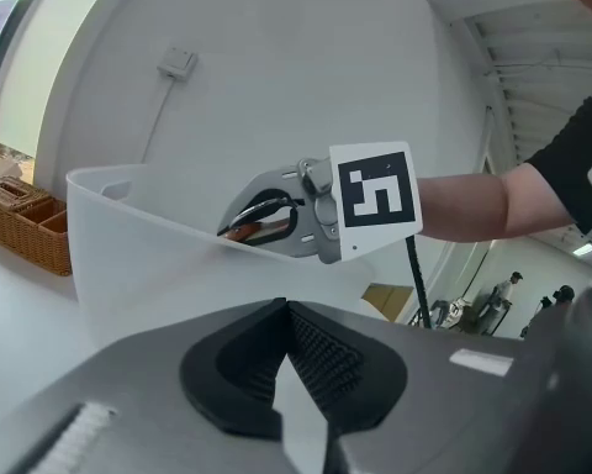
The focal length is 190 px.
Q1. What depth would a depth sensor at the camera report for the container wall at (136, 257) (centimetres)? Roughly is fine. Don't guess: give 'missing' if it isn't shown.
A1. About 13 centimeters.

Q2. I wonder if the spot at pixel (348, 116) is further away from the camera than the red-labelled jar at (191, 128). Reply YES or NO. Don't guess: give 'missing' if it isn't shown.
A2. missing

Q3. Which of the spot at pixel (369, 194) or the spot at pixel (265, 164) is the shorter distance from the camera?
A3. The spot at pixel (369, 194).

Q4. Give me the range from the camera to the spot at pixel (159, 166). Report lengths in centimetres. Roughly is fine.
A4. About 44 centimeters.

